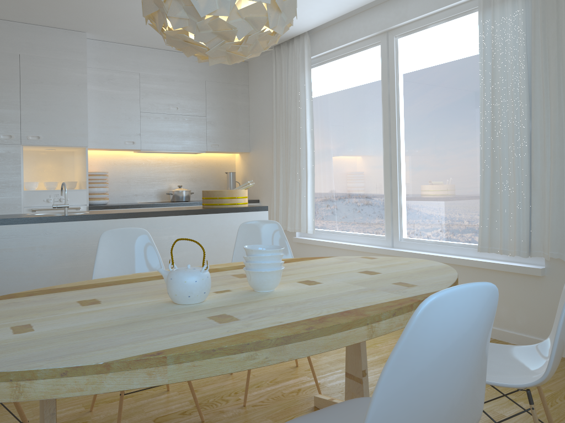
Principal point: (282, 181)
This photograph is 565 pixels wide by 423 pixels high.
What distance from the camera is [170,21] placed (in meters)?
1.71

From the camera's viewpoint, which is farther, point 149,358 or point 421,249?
point 421,249

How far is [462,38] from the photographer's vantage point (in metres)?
3.74

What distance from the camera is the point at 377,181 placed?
14.7 feet

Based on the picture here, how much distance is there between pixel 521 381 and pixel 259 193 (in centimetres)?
462

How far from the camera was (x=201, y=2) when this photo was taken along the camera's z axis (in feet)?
5.35

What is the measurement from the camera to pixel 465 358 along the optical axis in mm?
1012

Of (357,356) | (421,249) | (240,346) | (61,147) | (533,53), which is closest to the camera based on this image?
(240,346)

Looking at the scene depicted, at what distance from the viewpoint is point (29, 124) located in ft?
15.1

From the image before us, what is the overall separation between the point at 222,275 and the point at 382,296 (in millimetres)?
761

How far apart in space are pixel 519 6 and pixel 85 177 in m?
4.11

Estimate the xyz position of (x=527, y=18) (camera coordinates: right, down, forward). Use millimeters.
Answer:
(1594, -1057, 3173)

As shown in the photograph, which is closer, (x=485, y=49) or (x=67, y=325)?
(x=67, y=325)

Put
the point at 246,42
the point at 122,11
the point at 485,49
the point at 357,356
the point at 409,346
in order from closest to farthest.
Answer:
the point at 409,346, the point at 246,42, the point at 357,356, the point at 485,49, the point at 122,11

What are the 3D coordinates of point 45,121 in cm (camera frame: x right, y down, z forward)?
(-227, -56, 468)

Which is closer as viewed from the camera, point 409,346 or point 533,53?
point 409,346

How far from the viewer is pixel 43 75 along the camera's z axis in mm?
4686

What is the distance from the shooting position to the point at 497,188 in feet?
10.8

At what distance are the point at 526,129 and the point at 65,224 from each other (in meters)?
3.00

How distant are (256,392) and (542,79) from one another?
2.55m

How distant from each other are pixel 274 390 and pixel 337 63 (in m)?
3.32

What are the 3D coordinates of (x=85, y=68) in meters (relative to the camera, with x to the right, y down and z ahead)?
(-1.98, -1.13, 4.90)

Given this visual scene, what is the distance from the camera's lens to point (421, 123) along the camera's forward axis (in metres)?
4.06
